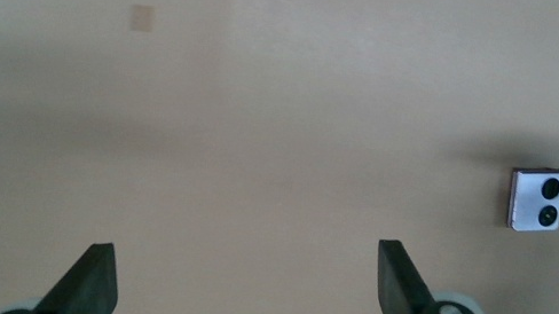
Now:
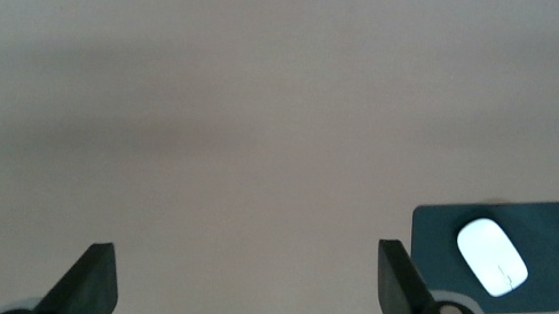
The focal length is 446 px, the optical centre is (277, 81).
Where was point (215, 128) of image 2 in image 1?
[45, 218]
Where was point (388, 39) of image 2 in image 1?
[226, 161]
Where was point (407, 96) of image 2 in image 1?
[235, 215]
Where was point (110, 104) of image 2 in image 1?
out of view
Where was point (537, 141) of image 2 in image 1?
[345, 271]
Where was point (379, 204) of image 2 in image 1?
[194, 313]
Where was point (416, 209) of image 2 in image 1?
out of view
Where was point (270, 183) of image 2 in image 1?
hidden
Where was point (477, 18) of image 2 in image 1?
[306, 156]
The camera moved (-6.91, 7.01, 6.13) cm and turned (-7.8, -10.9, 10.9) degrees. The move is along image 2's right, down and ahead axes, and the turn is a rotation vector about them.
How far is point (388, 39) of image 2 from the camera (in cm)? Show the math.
In image 1: (226, 161)
Lens distortion: small
With the camera's turn undone = (226, 161) rotated by (7.8, 10.9, -10.9) degrees = (321, 100)
Disparity in x = 321 - 388 = -67 px
Pixels from centre = 321 - 277 = 44 px
Depth = (focal length · move right - pixels from centre · move ahead) / disparity = (446 · (-6.91) - 44 · 6.13) / (-67) = (-3081.86 - 269.72) / (-67) = -3351.58 / (-67) = 50.0 cm
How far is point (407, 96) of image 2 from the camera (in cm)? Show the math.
In image 1: (235, 215)
Lens distortion: small
With the camera's turn undone = (235, 215) rotated by (7.8, 10.9, -10.9) degrees = (340, 149)
Disparity in x = 340 - 407 = -67 px
Pixels from centre = 340 - 277 = 63 px
Depth = (focal length · move right - pixels from centre · move ahead) / disparity = (446 · (-6.91) - 63 · 6.13) / (-67) = (-3081.86 - 386.19) / (-67) = -3468.05 / (-67) = 51.8 cm
